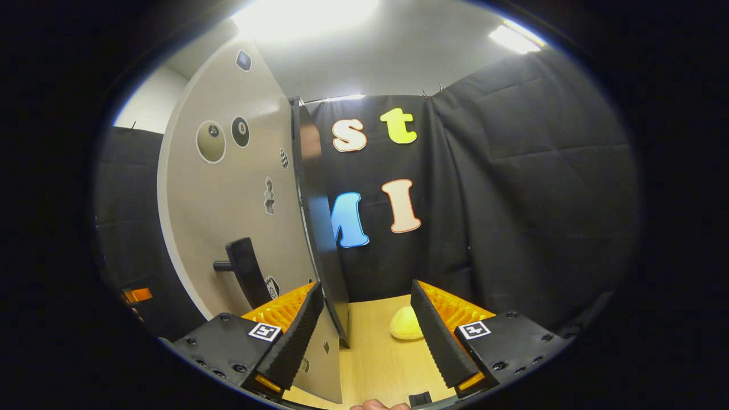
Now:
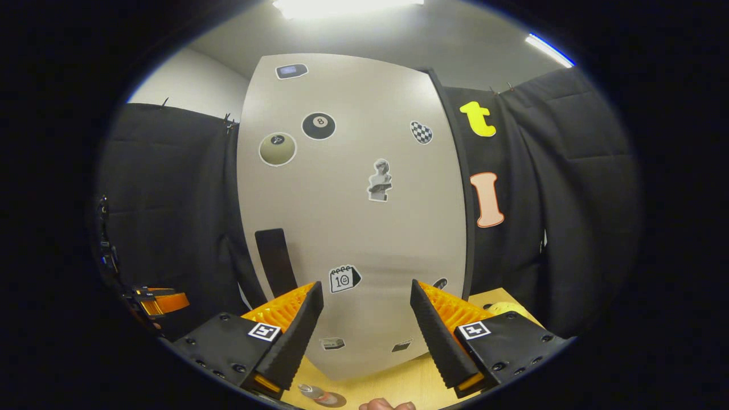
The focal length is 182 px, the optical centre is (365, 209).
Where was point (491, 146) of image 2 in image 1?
[408, 152]
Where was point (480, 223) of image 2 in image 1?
[395, 229]
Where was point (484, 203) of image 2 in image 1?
[397, 210]
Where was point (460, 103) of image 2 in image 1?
[382, 112]
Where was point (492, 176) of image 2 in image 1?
[407, 183]
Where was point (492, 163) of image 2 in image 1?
[407, 170]
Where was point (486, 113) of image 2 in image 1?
[409, 118]
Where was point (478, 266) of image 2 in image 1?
[398, 269]
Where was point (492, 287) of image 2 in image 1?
hidden
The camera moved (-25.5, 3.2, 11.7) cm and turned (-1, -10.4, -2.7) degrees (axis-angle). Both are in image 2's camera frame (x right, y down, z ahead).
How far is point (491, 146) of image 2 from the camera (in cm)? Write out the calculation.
Same point in image 1: (408, 152)
Lens distortion: too large to triangulate
Estimated depth: about 76.7 cm
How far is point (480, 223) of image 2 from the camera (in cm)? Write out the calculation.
Same point in image 1: (395, 229)
Lens distortion: too large to triangulate
Estimated depth: about 77.0 cm
